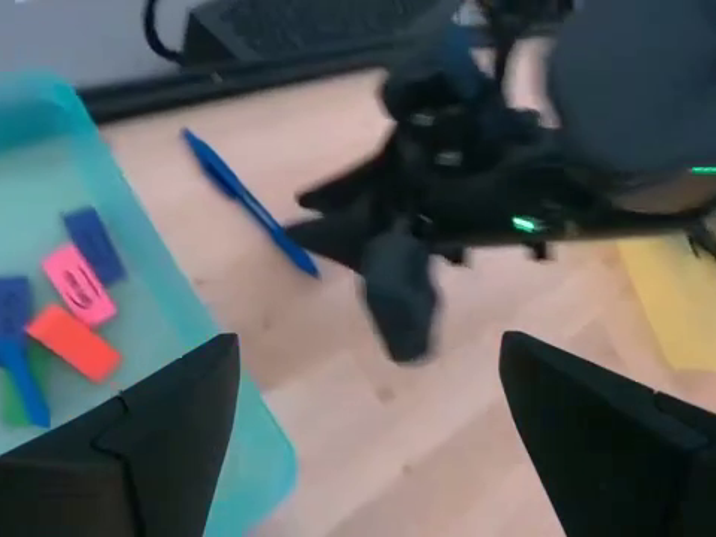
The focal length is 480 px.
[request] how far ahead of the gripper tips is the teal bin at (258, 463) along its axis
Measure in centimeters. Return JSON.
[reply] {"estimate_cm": 14.0}
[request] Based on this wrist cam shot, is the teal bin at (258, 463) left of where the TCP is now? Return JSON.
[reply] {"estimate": true}
